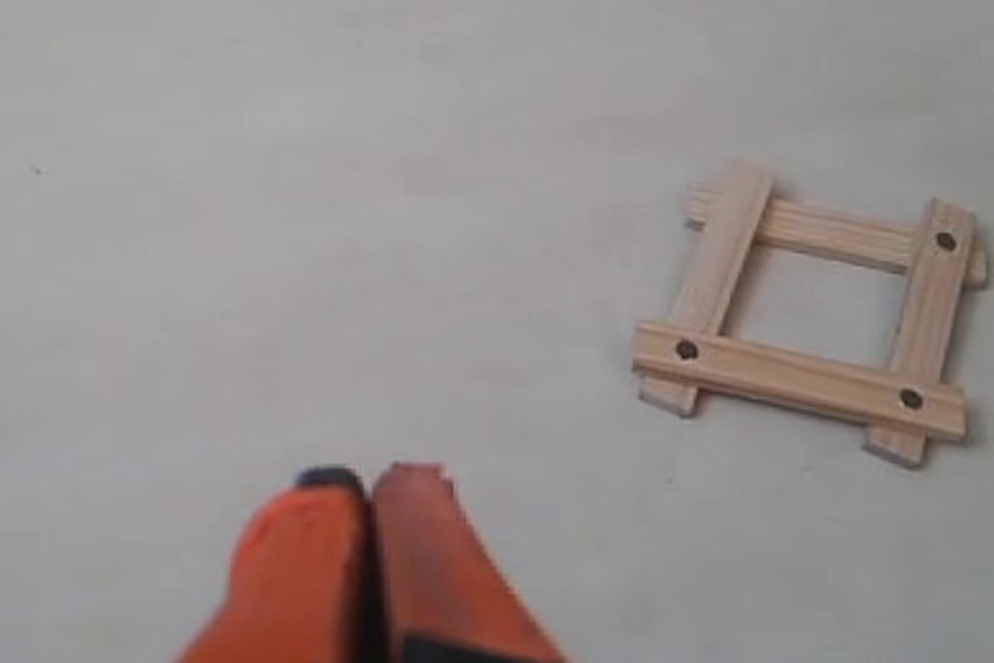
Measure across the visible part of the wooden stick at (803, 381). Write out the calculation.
Physical size ≈ 11.0 cm
Edge pixels: (638, 346), (963, 416)
Apparent size = √((963 - 638)² + (416 - 346)²) = 332 px
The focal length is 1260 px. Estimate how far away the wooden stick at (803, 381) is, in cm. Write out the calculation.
Depth = focal length × physical size / apparent size = 1260 × 11.0 / 332 = 41.7 cm
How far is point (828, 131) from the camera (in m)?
0.518
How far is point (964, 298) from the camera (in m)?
0.472
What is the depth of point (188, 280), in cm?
45.4
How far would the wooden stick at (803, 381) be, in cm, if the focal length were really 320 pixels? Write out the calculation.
Depth = focal length × physical size / apparent size = 320 × 11.0 / 332 = 10.6 cm
